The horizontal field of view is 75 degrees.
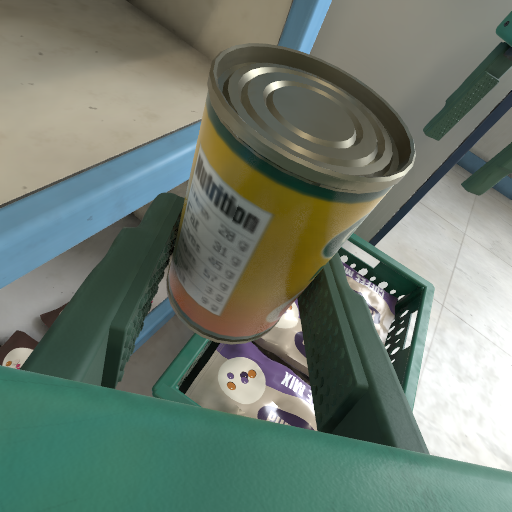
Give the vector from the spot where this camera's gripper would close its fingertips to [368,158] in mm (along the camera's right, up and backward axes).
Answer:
(31, 12, 68)

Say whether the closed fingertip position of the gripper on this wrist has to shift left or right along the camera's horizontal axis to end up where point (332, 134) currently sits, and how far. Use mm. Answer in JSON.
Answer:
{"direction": "right", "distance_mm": 23}

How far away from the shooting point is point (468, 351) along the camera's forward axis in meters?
0.979

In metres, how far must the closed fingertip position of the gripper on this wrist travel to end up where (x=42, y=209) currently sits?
0.149

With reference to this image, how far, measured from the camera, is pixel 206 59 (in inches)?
15.82

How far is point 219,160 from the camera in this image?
0.074m

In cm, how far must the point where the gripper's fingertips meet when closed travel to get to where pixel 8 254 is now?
15.6

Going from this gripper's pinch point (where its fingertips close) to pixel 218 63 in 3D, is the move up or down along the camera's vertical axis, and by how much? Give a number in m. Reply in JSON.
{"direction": "up", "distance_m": 0.033}

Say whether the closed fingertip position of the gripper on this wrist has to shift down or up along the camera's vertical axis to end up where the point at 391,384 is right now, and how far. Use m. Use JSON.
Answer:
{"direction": "down", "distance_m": 0.042}

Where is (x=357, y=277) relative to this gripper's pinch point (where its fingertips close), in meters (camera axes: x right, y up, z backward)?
(0.228, -0.058, -0.587)

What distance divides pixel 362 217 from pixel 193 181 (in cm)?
4.5

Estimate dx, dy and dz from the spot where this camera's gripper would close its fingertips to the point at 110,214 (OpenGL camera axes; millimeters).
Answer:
(-109, 21, -115)

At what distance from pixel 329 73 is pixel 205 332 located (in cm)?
9.6

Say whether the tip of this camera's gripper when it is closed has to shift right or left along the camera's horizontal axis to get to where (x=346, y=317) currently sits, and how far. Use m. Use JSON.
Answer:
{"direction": "right", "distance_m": 0.032}

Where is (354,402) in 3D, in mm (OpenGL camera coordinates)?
(24, -36, -82)

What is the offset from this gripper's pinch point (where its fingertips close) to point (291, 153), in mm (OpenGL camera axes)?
(12, 10, 78)

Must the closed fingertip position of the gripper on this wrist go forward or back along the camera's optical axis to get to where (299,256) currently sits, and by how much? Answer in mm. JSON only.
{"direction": "back", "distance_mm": 59}

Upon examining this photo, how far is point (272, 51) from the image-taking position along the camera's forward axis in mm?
91

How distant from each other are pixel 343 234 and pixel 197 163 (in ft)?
0.135

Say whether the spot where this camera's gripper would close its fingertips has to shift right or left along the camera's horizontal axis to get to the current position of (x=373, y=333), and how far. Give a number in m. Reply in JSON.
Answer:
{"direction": "right", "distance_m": 0.039}
